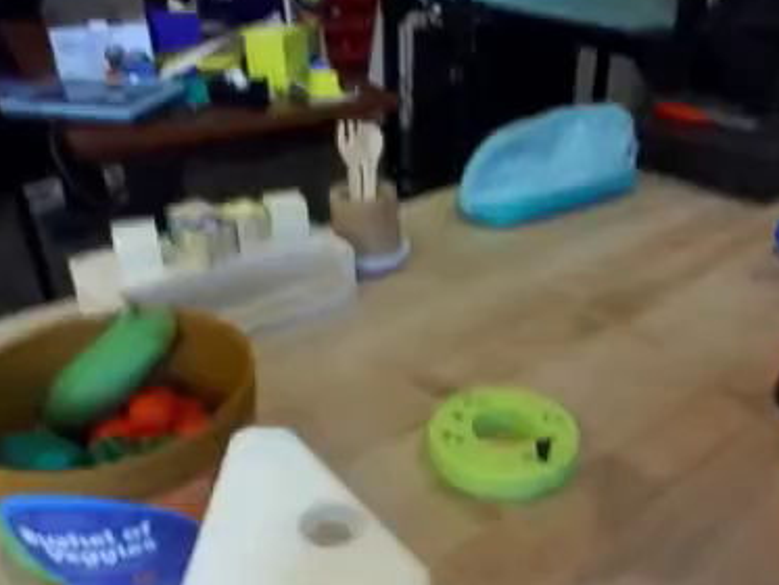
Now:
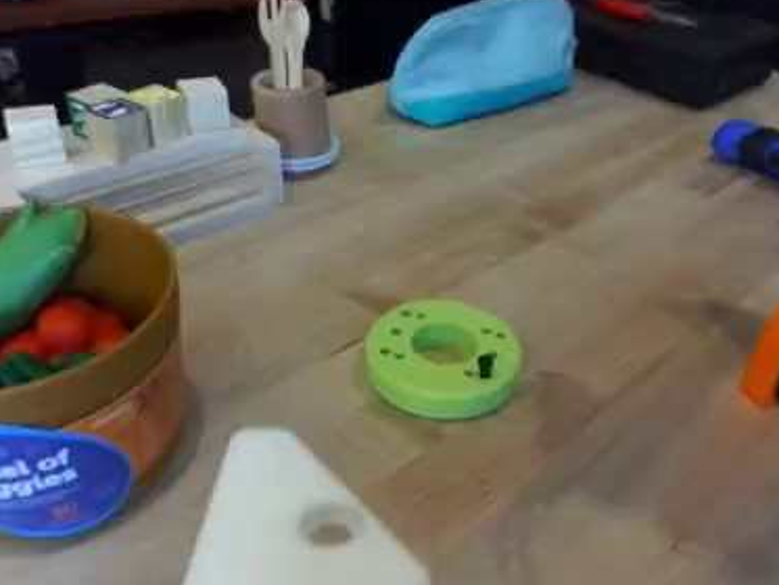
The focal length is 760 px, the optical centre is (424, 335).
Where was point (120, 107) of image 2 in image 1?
[211, 224]
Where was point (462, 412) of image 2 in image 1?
[520, 493]
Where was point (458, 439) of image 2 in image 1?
[516, 522]
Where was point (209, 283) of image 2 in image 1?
[285, 373]
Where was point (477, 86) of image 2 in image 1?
[540, 188]
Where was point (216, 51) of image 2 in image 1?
[302, 159]
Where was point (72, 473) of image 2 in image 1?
[151, 543]
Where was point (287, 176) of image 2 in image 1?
[359, 276]
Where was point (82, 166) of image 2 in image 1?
[176, 271]
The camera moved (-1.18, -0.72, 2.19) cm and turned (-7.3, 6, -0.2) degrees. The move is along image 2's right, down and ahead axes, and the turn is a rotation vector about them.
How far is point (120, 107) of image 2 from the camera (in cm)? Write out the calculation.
In image 1: (211, 224)
Lens distortion: small
Without the rotation = (211, 224) rotated by (7.3, -6, 0.2) degrees = (115, 116)
Disparity in y = 116 - 107 = 9 px, too small to triangulate
Depth ≈ 51.2 cm
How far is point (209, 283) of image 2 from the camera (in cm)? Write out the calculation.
In image 1: (285, 373)
Lens distortion: small
Without the rotation = (285, 373) rotated by (7.3, -6, 0.2) degrees = (200, 275)
Disparity in x = 200 - 209 = -9 px, too small to triangulate
Depth ≈ 49.8 cm
